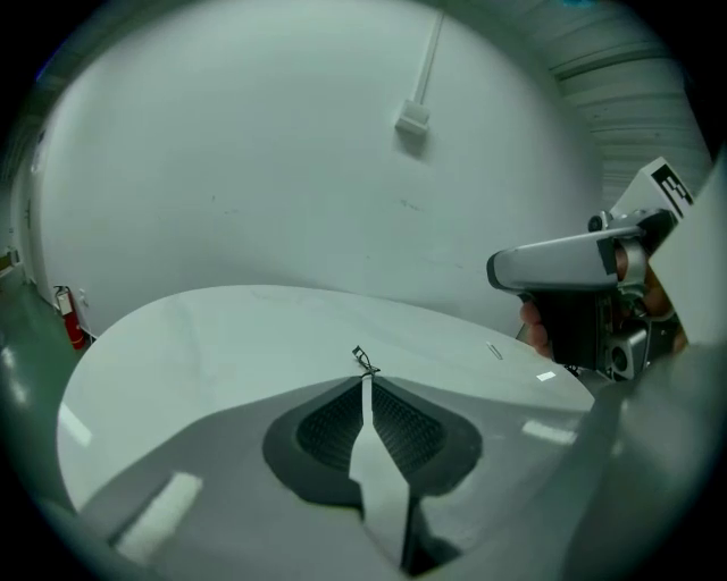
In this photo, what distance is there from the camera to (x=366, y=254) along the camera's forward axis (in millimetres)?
500

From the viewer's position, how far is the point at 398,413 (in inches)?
3.07

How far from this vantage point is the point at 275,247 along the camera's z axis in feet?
1.46

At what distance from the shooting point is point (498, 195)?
492mm

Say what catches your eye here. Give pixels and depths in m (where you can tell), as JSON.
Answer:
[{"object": "red fire extinguisher", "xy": [72, 318]}, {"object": "clip", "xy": [364, 361], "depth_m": 0.273}]

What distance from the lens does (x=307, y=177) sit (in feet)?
1.28

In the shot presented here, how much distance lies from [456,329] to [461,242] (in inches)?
11.82

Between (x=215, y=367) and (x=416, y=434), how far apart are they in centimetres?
24.7

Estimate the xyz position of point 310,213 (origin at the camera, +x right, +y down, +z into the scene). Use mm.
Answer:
(-148, -216, 429)

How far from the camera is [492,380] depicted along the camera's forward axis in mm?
290

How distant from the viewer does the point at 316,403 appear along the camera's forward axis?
0.231 feet

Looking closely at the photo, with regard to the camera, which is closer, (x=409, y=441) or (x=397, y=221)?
(x=409, y=441)

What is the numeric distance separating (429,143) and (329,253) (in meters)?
0.46

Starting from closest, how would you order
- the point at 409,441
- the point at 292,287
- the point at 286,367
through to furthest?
the point at 409,441
the point at 286,367
the point at 292,287

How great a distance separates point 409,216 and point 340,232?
0.693 ft

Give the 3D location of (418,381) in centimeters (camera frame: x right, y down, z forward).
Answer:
(8.8, 14.6, 25.6)

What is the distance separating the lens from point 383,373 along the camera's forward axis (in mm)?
257

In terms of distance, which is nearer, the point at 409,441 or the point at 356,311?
the point at 409,441
